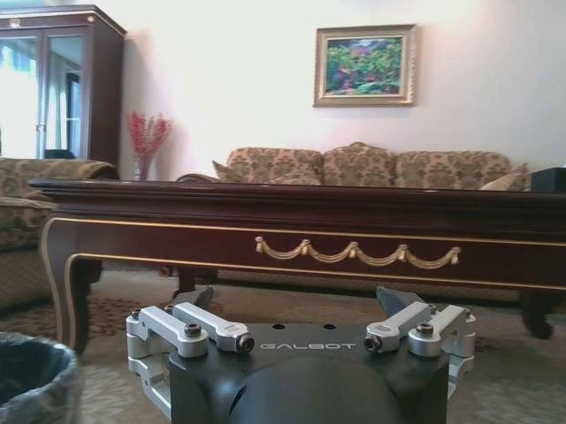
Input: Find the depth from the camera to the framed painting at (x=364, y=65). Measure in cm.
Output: Maybe 281.8 cm.
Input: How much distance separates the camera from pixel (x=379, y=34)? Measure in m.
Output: Its depth is about 2.794 m.
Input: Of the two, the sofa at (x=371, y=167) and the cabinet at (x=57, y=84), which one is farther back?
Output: the cabinet
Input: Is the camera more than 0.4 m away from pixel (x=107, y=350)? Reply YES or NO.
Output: YES.
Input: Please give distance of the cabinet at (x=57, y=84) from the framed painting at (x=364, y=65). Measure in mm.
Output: It comes to 2593 mm.
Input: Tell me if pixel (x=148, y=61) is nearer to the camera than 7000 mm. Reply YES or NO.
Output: YES.
